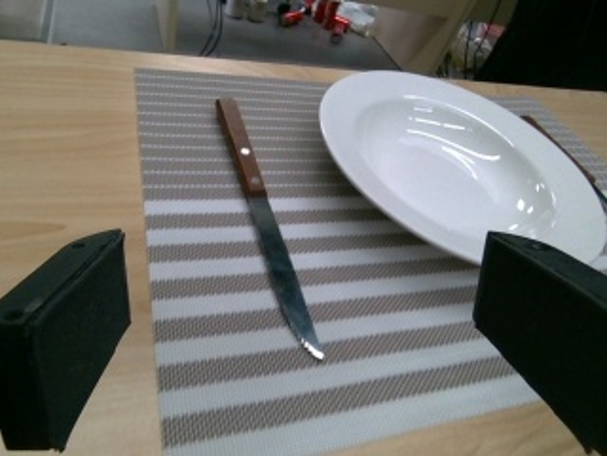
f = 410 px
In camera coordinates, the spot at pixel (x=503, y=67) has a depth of 146 cm.
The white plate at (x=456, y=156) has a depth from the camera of 35 cm.
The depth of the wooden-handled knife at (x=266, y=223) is 25 cm.
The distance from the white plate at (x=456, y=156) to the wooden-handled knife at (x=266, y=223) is 19 cm.
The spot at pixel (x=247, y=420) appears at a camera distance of 18 cm.
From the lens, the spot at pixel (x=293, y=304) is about 22 cm away.
